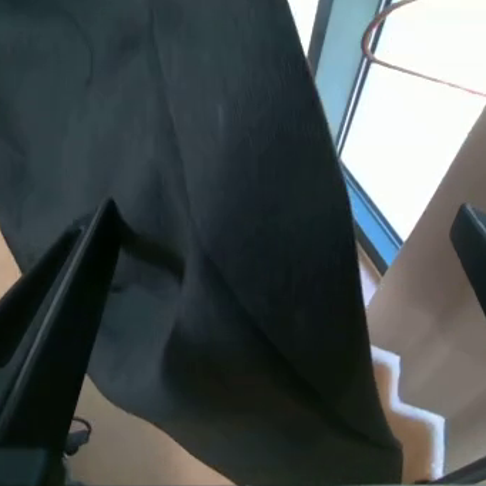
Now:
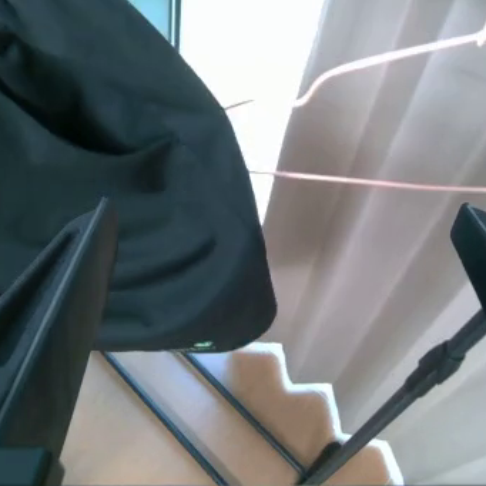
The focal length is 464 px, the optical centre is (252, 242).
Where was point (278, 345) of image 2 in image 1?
[396, 357]
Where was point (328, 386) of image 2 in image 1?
[440, 420]
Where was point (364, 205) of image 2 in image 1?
out of view
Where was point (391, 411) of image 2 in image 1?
out of view
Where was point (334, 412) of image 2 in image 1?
[439, 450]
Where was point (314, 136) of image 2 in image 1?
out of view
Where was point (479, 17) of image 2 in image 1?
out of view
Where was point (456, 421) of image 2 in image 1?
out of view
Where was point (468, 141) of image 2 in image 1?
out of view
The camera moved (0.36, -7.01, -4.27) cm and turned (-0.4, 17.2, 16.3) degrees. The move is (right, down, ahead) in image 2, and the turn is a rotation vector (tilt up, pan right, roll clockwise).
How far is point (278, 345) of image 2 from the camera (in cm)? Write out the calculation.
In image 1: (396, 357)
Lens distortion: small
With the camera's turn undone = (396, 357) rotated by (0.4, -17.2, -16.3) degrees = (278, 324)
Shift in y = 324 - 345 = -21 px
Pixels from centre = 324 - 242 = 82 px
Depth = (focal length * move down - pixels from centre * move ahead) / shift = (464 * (-7.01) - 82 * (-4.27)) / (-21) = (-3252.64 - (-350.14)) / (-21) = -2902.5 / (-21) = 138.2 cm
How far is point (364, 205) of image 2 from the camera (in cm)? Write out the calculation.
In image 1: out of view, so can't triangulate
Depth ≈ 77.1 cm
